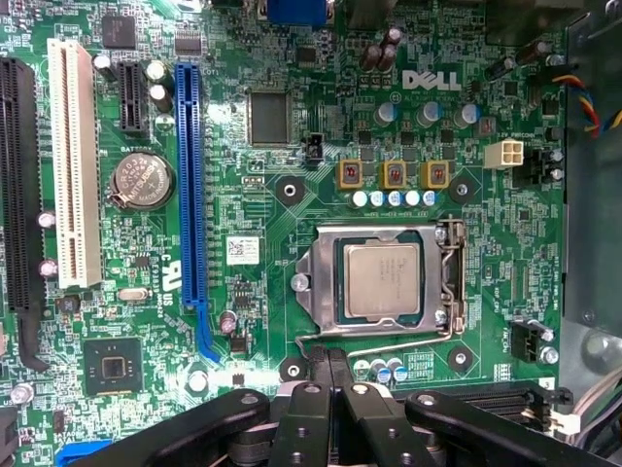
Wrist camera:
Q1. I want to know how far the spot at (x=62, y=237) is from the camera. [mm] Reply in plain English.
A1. The depth of the spot at (x=62, y=237) is 136 millimeters.

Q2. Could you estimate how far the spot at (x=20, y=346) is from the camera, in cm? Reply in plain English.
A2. The spot at (x=20, y=346) appears at a camera distance of 13.5 centimeters.

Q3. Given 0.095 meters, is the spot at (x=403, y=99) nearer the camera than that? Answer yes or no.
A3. No.

